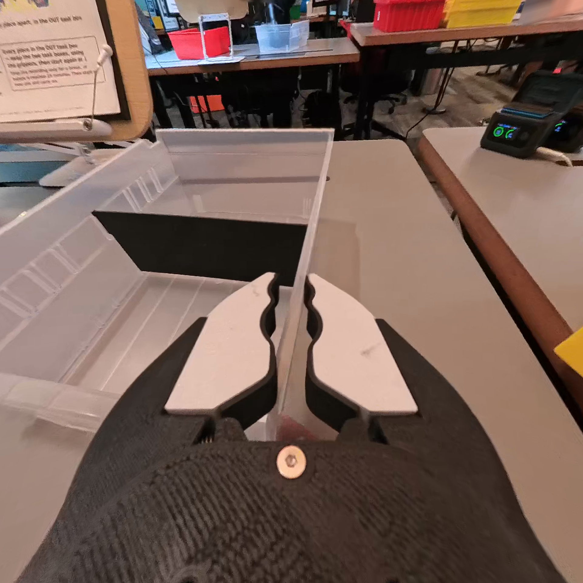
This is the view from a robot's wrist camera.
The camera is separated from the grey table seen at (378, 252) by 28.2 centimetres.
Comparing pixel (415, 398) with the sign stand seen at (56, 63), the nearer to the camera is pixel (415, 398).
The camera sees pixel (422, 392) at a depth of 6.8 centimetres.
